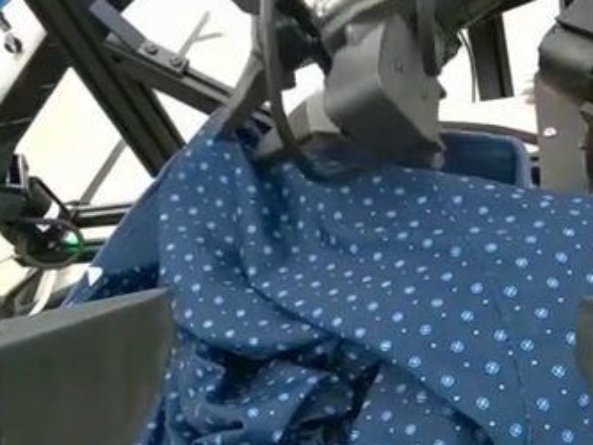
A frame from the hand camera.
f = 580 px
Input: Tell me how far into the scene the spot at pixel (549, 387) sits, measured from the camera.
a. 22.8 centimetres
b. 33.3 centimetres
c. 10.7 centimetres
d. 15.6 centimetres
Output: a.
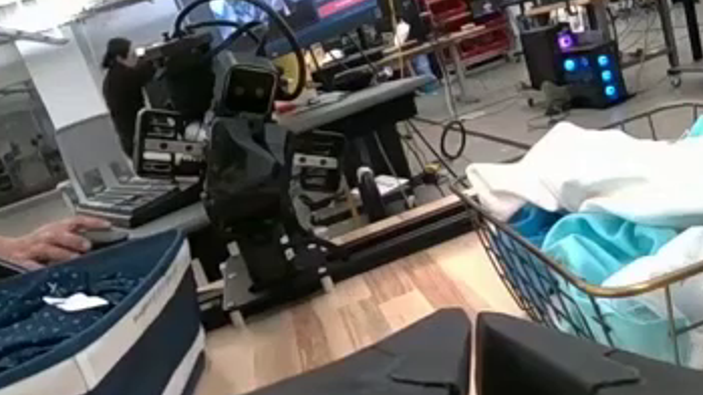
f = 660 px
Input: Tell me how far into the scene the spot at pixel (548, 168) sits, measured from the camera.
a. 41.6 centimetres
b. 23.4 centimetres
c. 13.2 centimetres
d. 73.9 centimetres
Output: a.
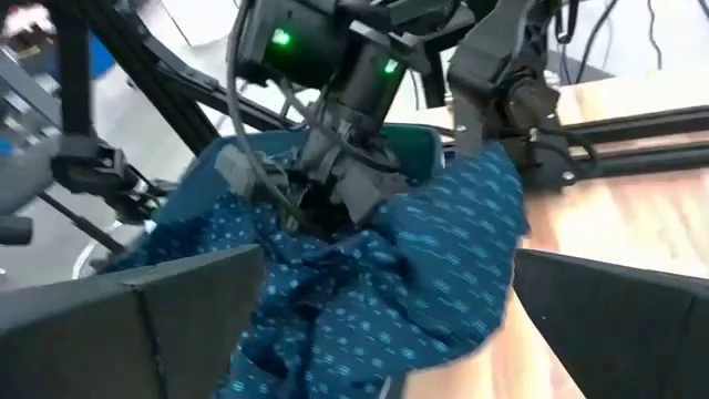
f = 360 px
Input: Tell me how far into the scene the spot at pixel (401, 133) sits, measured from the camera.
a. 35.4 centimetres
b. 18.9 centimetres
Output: a.
